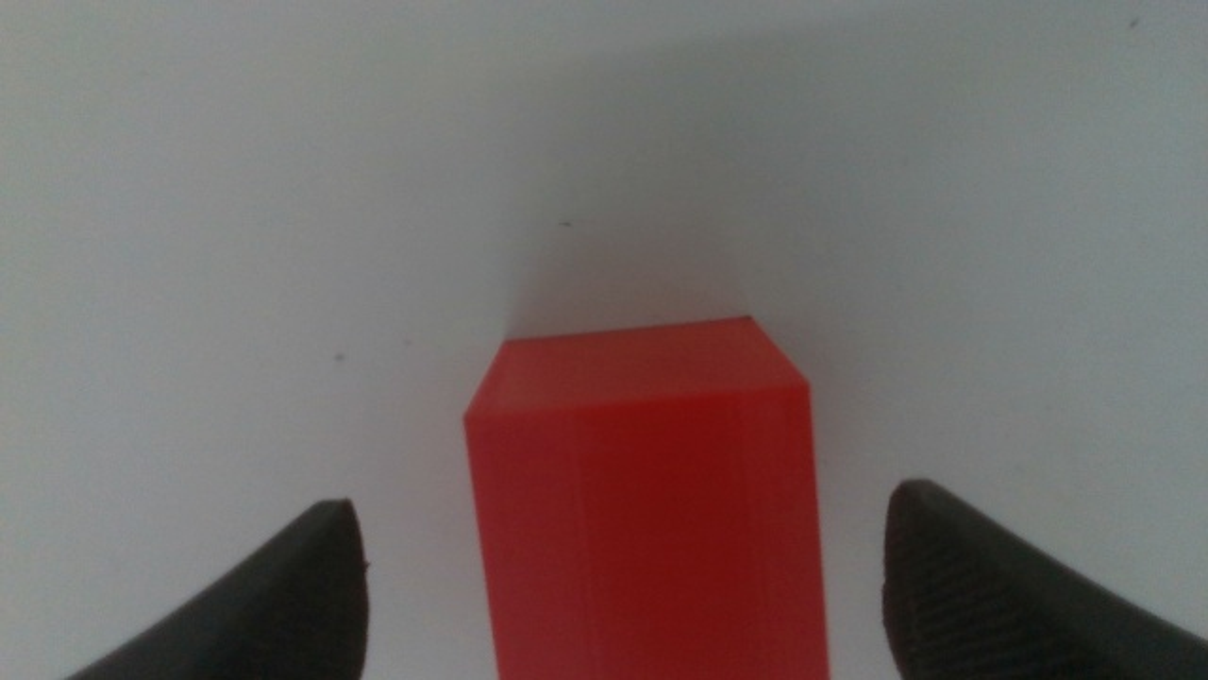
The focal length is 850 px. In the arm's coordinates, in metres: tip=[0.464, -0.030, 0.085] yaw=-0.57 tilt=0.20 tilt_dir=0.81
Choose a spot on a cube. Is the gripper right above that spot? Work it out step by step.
Cube: at (646, 495)
Going straight down, the gripper lands at: (626, 524)
Offset right in the image ≈ 0.003 m
Offset up in the image ≈ 0.004 m
Image right, in the arm's axes = (cos(yaw), sin(yaw)) = (cos(-0.57), sin(-0.57)) = (0.842, -0.540)
Image up, in the arm's axes = (-sin(yaw), cos(yaw)) = (0.540, 0.842)
Move = offset right × image right + offset up × image up = 0.003 × (0.842, -0.540) + 0.004 × (0.540, 0.842) = (0.005, 0.002) m
New position = tip + move = (0.464, -0.030) + (0.005, 0.002) = (0.469, -0.028) m
Length of the move = √(0.005² + 0.002²) = 0.005 m
Lined up (within 0.02 m)? 0.005 < 0.02, so yes
